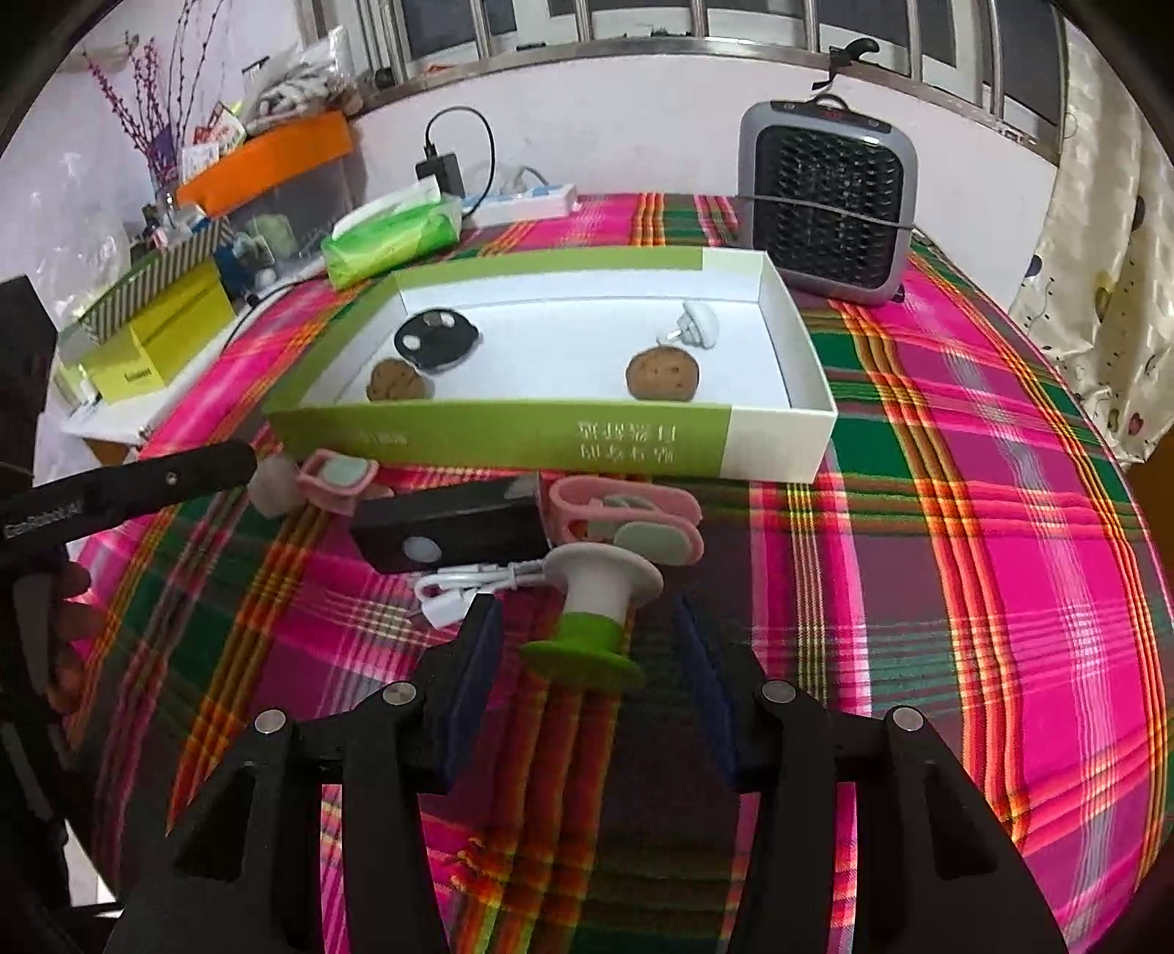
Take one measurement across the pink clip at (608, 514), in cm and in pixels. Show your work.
Physical size: about 4.4 cm
Edge pixels: (550, 506), (696, 528)
Size in the image = sqrt((696 - 550)^2 + (528 - 506)^2) = 148 px
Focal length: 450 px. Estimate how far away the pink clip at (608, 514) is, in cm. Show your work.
Distance = focal length * physical size / size in the image = 450 * 4.4 / 148 = 13.4 cm
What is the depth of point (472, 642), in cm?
9.5
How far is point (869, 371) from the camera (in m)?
0.198
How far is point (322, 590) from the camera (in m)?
0.150
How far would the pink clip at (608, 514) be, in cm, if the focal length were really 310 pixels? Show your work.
Distance = focal length * physical size / size in the image = 310 * 4.4 / 148 = 9.2 cm
